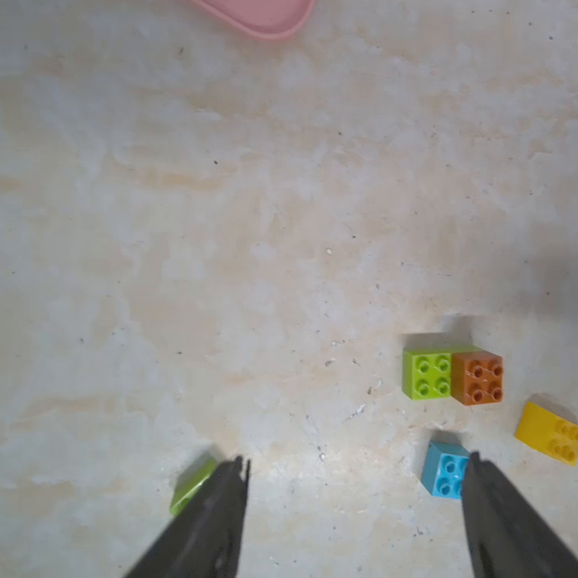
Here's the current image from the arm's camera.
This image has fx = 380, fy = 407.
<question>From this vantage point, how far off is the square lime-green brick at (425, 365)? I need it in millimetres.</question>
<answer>284 millimetres.</answer>
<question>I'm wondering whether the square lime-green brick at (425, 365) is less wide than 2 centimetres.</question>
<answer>Nope.</answer>
